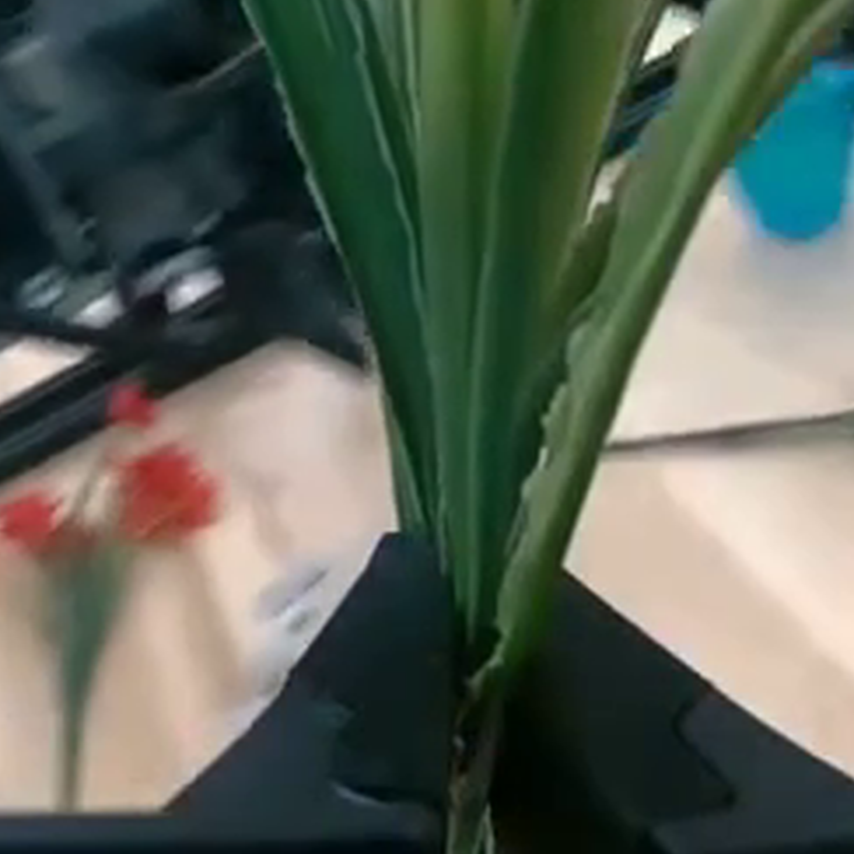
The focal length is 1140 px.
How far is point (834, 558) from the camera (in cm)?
52.2
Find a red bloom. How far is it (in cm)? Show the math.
Location: (166, 488)
Opposite edges: (168, 446), (168, 537)
Span in the image = 537 - 446 = 91 px
Physical span ~ 5.9 cm
Depth = focal length * physical span / span in the image = 1140 * 5.9 / 91 = 73.9 cm
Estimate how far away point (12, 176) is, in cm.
289.4
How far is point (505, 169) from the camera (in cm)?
9.2
